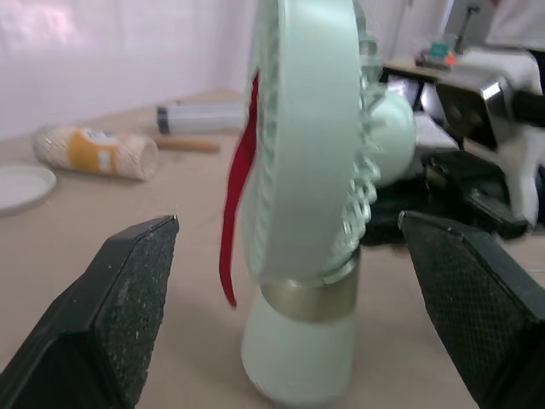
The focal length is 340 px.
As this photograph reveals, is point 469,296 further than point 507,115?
No

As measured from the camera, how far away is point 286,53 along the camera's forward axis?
8.6 centimetres

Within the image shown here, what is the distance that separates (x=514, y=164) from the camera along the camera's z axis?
0.17 meters

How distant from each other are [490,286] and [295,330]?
0.486 ft

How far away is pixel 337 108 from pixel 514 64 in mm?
126

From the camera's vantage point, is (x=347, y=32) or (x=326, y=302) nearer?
(x=347, y=32)

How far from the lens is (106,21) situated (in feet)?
2.27

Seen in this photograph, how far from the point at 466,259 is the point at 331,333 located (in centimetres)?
14.4

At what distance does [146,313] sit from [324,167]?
5.7 cm

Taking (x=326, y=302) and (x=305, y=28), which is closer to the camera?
(x=305, y=28)

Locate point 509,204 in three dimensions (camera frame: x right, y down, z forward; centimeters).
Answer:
(12.4, 0.0, 17.6)

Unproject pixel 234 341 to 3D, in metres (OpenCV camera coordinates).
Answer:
(-0.030, 0.105, 0.258)

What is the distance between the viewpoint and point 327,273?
18.2cm

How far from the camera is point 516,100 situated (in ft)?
0.52

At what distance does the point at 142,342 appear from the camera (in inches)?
2.81

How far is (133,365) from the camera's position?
0.217ft

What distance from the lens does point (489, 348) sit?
6.5cm
